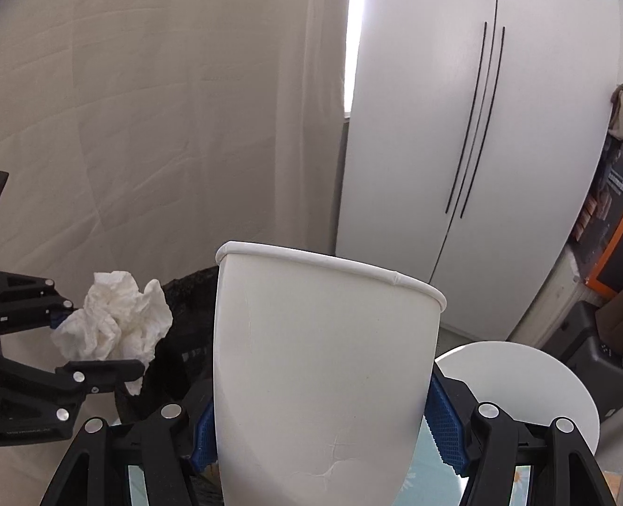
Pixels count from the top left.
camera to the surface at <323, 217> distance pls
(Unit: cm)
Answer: Around 123.8 cm.
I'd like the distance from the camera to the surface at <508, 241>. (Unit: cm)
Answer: Around 95.6 cm.
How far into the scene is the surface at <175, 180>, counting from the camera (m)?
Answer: Maybe 0.530 m.
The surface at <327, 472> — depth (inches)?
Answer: Approximately 2.9 in.
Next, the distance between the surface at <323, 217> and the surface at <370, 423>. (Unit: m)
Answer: I'd say 1.177 m.
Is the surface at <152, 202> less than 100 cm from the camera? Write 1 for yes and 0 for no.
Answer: 1
